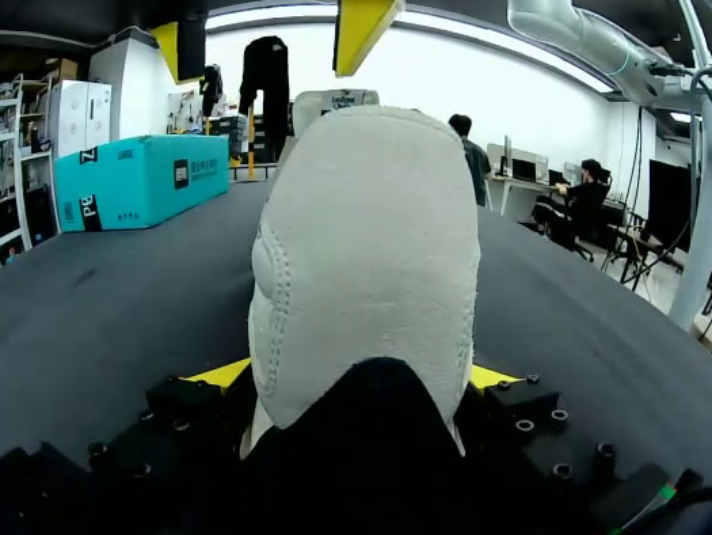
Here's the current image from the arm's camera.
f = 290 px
1. How far away from the viewer does the surface at (200,236) sit? Reply in plain English.
As far as I can tell, the surface at (200,236) is 0.4 m from the camera.
2. For the surface at (475,103) and the surface at (133,296), whose distance to the camera is larger? Reply in plain English.
Given the surface at (475,103) and the surface at (133,296), the farther one from the lens is the surface at (475,103).
3. What distance separates the surface at (475,34) from the camera? Reply in plain English.
The surface at (475,34) appears at a camera distance of 2.2 m.
